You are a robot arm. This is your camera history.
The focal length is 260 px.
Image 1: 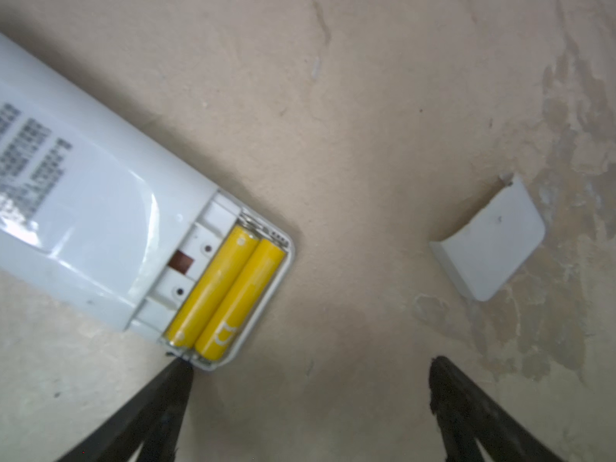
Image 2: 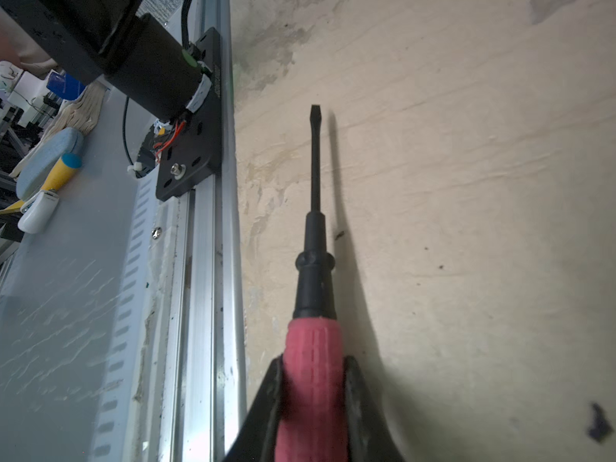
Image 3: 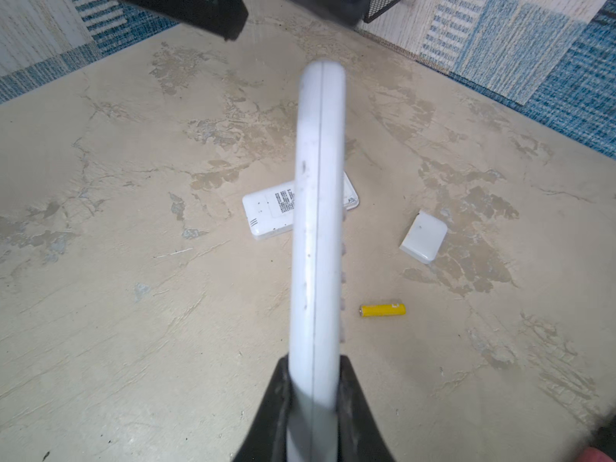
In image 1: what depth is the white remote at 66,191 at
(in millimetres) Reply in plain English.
Approximately 76 mm.
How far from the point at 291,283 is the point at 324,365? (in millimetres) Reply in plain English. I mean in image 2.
My estimate is 52 mm.
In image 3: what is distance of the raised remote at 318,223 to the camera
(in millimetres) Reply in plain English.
79 mm or so.
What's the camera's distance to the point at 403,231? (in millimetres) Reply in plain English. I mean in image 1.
Approximately 119 mm.
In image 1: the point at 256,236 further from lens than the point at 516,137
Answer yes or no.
no
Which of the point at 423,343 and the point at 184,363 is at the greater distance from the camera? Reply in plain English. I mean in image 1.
I think the point at 423,343.
